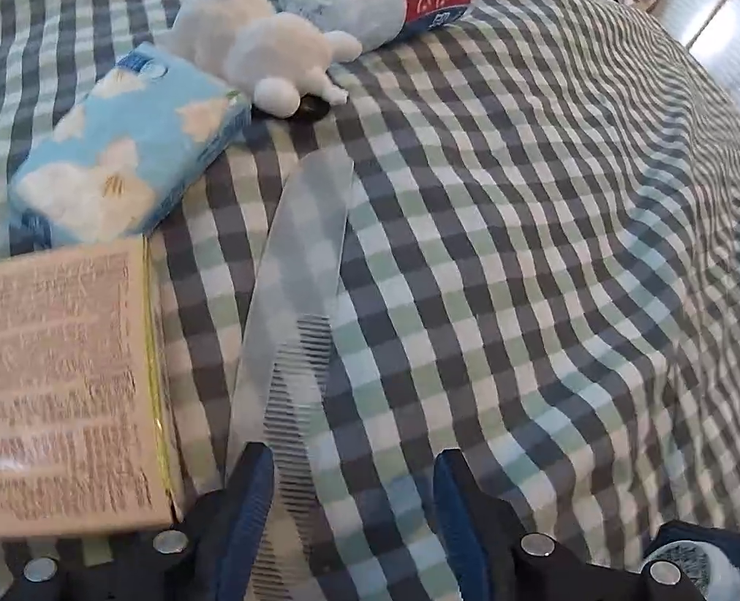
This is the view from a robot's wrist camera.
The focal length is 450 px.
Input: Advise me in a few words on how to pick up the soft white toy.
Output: Grip its body gently
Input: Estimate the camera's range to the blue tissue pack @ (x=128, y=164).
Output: Roughly 11.3 centimetres.
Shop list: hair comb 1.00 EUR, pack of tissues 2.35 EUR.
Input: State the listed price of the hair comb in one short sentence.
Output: The hair comb is listed at 1.00 EUR.
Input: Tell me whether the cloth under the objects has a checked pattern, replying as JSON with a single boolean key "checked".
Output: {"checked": true}
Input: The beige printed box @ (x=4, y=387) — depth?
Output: Looks like 7.2 centimetres.
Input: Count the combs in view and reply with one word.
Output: One
